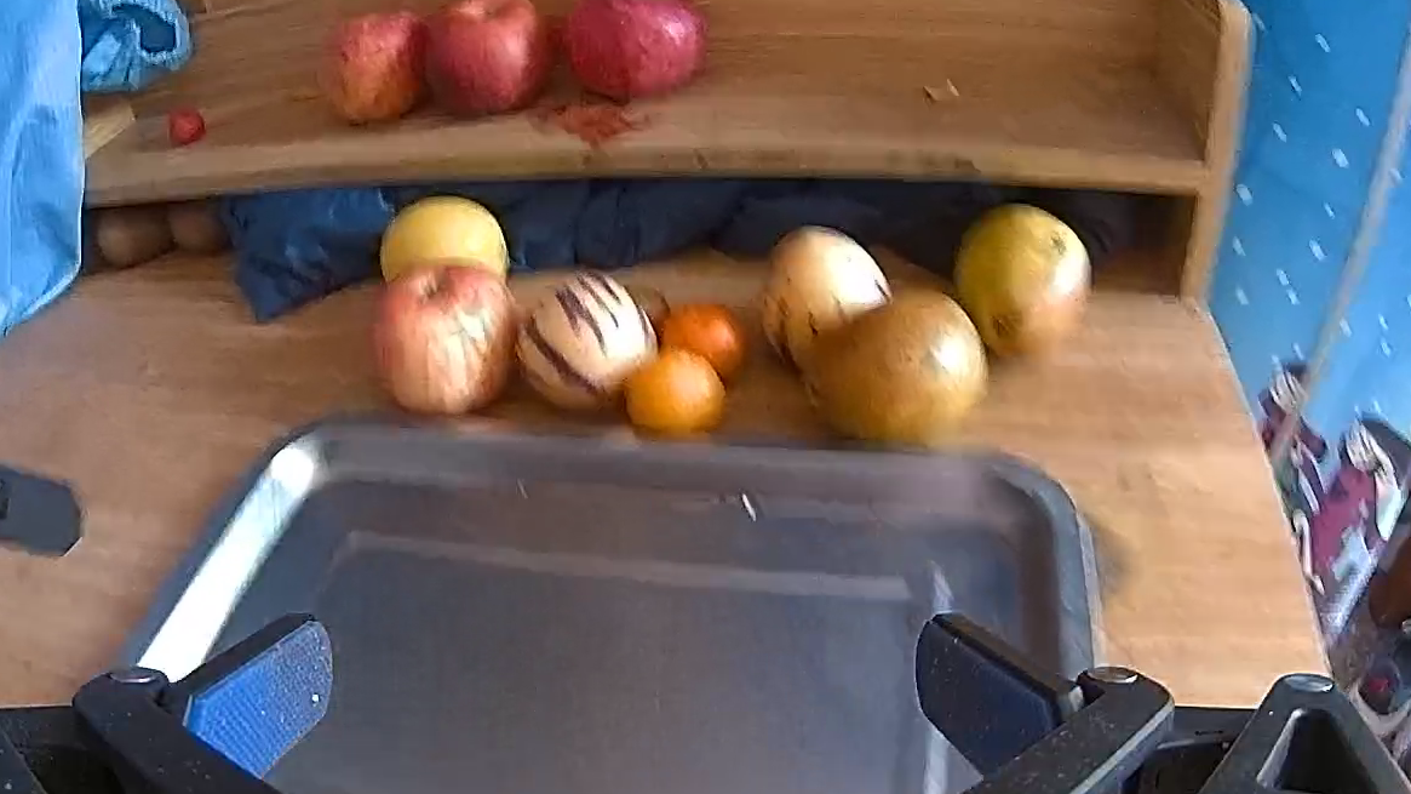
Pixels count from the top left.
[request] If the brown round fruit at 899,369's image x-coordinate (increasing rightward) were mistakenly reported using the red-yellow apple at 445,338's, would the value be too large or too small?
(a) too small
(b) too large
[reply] a
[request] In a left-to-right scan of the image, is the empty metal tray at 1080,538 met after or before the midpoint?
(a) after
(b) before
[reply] a
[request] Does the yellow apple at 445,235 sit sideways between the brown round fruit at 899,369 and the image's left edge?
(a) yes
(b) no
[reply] a
